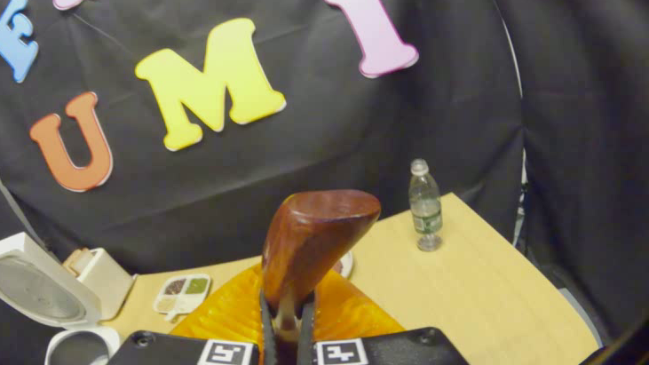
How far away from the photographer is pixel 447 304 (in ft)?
1.411

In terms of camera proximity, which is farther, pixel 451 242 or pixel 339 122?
pixel 339 122

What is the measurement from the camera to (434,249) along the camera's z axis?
1.835ft

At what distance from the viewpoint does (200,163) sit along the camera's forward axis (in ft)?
2.368

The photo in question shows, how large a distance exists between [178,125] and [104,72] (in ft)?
1.022

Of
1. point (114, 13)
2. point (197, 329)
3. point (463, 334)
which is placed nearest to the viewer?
point (197, 329)

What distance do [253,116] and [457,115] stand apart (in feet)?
1.926

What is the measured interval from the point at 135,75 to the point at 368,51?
25.48 inches

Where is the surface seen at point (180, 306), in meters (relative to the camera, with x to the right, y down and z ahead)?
(-0.333, 0.362, 0.576)

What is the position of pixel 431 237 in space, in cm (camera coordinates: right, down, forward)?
(21.8, 13.0, 54.4)

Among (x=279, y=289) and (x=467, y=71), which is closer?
(x=279, y=289)

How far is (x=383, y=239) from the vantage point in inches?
26.00

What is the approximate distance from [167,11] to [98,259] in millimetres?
828

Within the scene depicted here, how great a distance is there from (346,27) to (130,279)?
3.456ft

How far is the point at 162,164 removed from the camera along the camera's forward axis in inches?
27.68

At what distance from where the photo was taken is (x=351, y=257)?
61.7cm

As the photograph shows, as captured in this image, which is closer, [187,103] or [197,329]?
[197,329]

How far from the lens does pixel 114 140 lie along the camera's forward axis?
2.137 feet

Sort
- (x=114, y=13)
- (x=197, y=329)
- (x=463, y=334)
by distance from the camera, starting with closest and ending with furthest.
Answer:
(x=197, y=329) → (x=463, y=334) → (x=114, y=13)

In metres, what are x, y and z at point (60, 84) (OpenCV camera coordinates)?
(-0.790, -0.313, 0.532)

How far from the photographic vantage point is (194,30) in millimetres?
598

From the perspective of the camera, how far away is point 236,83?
668mm

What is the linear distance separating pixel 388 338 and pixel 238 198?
28.98 inches
